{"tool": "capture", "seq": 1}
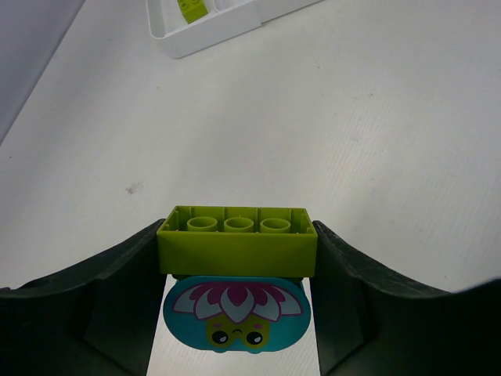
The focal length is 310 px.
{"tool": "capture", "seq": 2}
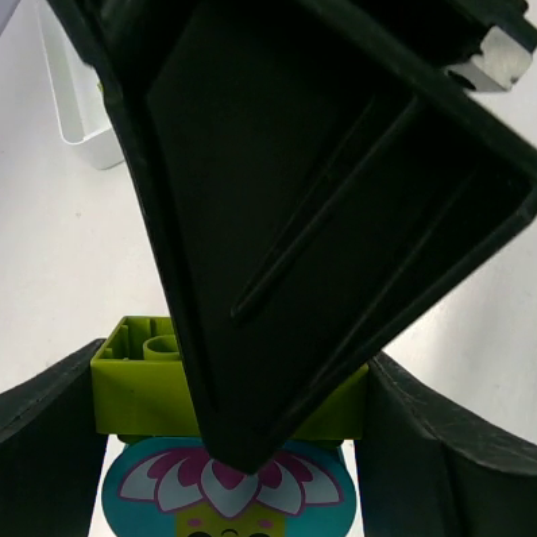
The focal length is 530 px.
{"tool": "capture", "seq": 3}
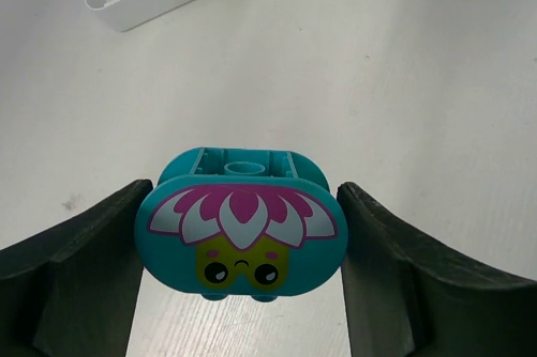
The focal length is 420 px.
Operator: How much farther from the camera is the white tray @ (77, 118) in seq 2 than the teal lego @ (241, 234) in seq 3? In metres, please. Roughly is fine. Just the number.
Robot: 0.37
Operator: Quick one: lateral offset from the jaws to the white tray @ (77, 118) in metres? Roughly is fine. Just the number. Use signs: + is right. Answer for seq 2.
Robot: -0.16
